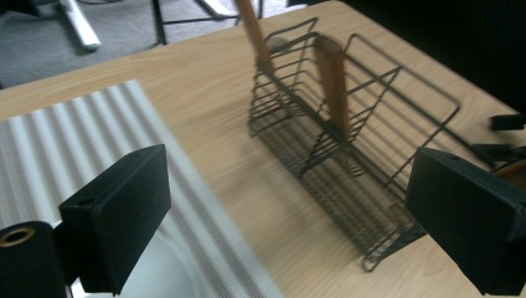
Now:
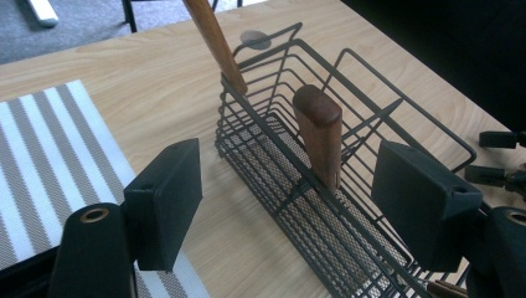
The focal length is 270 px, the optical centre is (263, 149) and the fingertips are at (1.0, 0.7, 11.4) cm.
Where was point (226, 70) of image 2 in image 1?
[259, 53]
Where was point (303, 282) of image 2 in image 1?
[326, 235]
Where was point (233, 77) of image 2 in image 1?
[265, 59]
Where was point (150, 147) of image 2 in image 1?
[193, 129]
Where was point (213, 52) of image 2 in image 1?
[251, 36]
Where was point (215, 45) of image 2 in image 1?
[251, 30]
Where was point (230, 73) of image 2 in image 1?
[262, 56]
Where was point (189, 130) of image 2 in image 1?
[225, 117]
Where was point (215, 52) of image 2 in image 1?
[252, 36]
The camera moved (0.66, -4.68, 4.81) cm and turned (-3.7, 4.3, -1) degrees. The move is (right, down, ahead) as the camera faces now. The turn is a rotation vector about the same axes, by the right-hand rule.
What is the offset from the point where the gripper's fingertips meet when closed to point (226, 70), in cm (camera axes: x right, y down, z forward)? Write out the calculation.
Match in image 1: (259, 53)
Lens distortion: small
Without the rotation = (259, 53) rotated by (3.7, -4.3, 1) degrees = (240, 32)
Disparity in y = 32 - 70 = -38 px
Pixels from centre = 32 - 149 = -117 px
Depth = (focal length * move down - pixels from centre * move ahead) / disparity = (270 * (-4.68) - (-117) * 4.81) / (-38) = (-1263.6 - (-562.77)) / (-38) = -700.83 / (-38) = 18.4 cm
Right of the camera = (x - centre x) * depth / focal length = (226 - 263) * 18.4 / 270 = -2.5 cm
Down from the camera = (y - centre y) * depth / focal length = (70 - 149) * 18.4 / 270 = -5.4 cm
From the fingertips = (right, down, depth) - fingertips = (-2.5, -5.4, 18.4) - (1.0, 0.7, 11.4) = (-3.5, -6.1, 7.0) cm
Is that point where the fingertips would close? no
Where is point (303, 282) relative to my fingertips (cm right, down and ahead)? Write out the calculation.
Match in image 1: (326, 235)
Lens distortion: small
Without the rotation = (326, 235) rotated by (3.7, -4.3, 1) degrees = (303, 216)
Disparity in y = 216 - 282 = -66 px
Pixels from centre = 216 - 149 = 67 px
Depth = (focal length * move down - pixels from centre * move ahead) / disparity = (270 * (-4.68) - 67 * 4.81) / (-66) = (-1263.6 - 322.27) / (-66) = -1585.87 / (-66) = 24.0 cm
Right of the camera = (x - centre x) * depth / focal length = (303 - 263) * 24.0 / 270 = 3.6 cm
Down from the camera = (y - centre y) * depth / focal length = (282 - 149) * 24.0 / 270 = 11.8 cm
From the fingertips = (right, down, depth) - fingertips = (3.6, 11.8, 24.0) - (1.0, 0.7, 11.4) = (2.6, 11.1, 12.6) cm
Is that point where the fingertips would close? no
